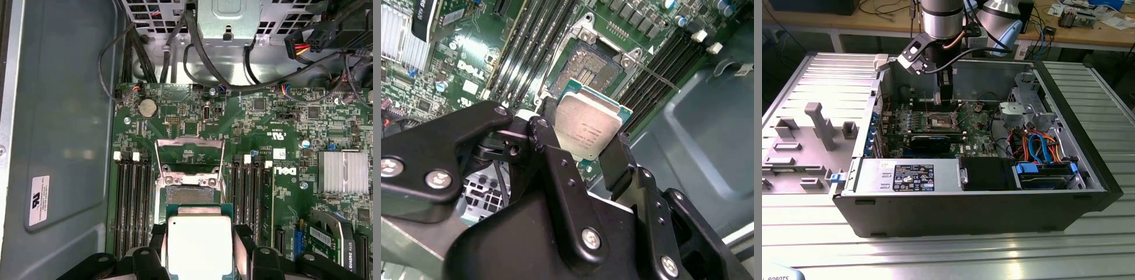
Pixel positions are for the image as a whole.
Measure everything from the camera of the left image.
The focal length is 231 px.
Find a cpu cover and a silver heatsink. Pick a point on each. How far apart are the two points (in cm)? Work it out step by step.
Cpu cover: pixel (190, 140), depth ≈ 25.4 cm
Silver heatsink: pixel (342, 172), depth ≈ 23.0 cm
Offset across the image ≈ 15.7 cm
Depth offset = 25.4 − 23.0 = 2.4 cm
Straight-line distance = √(offset across the image² + depth offset²) = √(15.7² + 2.4²) = 15.9 cm
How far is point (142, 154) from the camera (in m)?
0.246
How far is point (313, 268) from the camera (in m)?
0.095
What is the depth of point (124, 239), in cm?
25.0
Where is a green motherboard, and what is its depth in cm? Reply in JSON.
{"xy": [257, 125], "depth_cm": 25.2}
